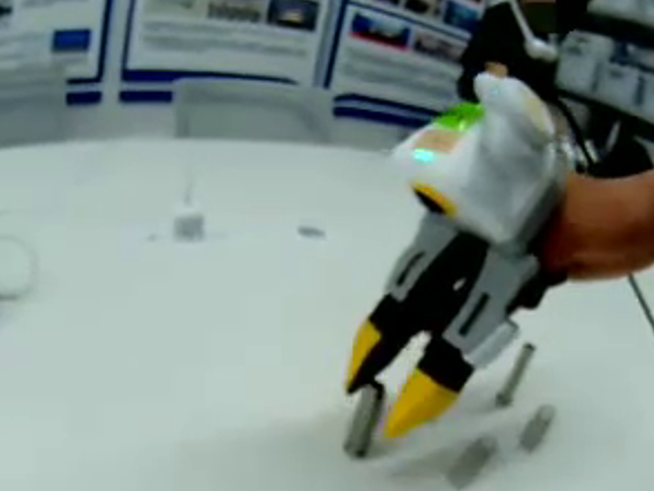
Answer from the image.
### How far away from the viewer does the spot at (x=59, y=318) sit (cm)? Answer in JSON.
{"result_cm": 36.0}

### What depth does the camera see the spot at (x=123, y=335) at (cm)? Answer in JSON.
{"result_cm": 35.5}

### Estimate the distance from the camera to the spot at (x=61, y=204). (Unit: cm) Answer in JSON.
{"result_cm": 59.7}

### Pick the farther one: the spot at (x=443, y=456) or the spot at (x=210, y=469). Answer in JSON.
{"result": "spot at (x=443, y=456)"}

